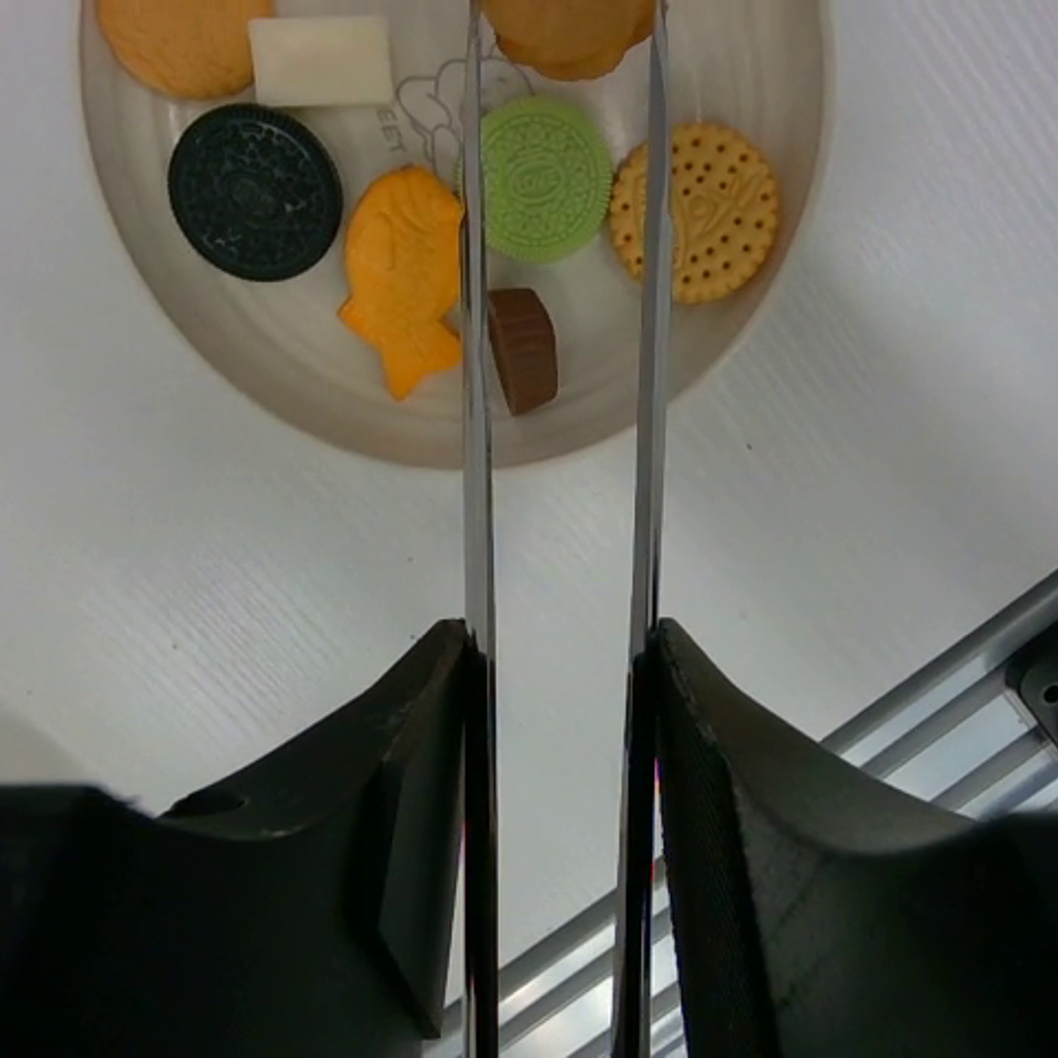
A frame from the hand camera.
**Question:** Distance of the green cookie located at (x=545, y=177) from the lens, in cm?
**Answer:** 24.0

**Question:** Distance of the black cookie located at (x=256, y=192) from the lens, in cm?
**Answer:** 23.1

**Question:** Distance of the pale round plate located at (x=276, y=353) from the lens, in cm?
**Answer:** 25.3

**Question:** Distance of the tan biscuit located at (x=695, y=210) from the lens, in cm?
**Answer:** 23.8

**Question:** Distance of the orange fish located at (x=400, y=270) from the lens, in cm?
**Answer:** 23.7

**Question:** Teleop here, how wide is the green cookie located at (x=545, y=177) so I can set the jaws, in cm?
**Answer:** 3.5

